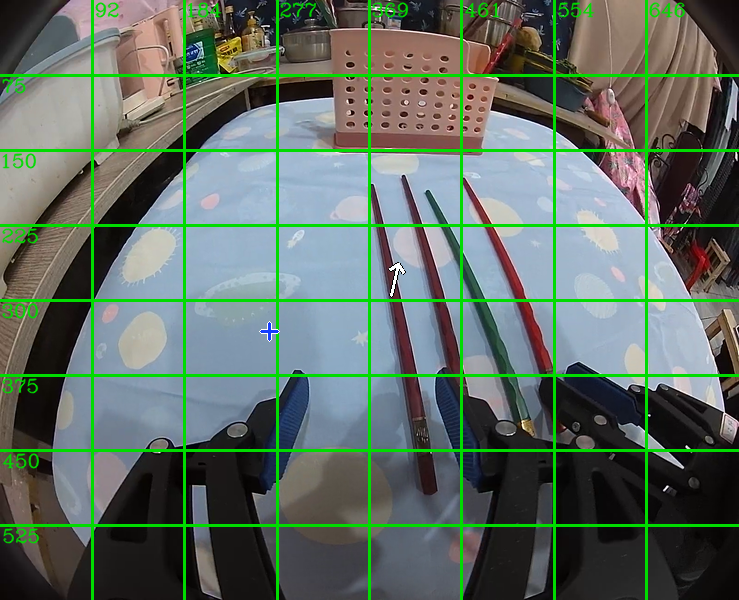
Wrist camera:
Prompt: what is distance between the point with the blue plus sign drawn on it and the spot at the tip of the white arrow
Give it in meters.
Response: About 0.096 m

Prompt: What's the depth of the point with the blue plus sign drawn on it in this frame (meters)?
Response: About 0.162 m

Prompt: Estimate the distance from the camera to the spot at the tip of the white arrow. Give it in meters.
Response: About 0.194 m

